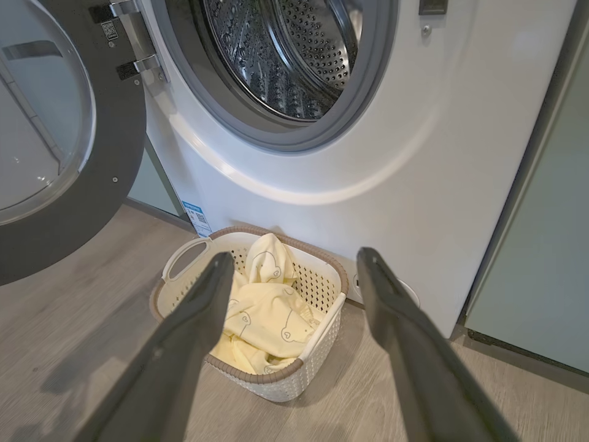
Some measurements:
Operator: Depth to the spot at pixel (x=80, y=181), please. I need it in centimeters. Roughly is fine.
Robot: 43cm
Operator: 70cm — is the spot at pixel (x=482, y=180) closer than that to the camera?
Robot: Yep
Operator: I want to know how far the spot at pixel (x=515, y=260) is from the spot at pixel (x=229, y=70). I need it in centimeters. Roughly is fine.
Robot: 47cm
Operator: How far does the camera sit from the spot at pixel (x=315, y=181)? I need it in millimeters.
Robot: 429mm
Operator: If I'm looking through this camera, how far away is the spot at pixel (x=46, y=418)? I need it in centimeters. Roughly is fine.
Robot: 50cm
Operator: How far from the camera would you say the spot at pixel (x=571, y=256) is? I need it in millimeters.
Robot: 282mm
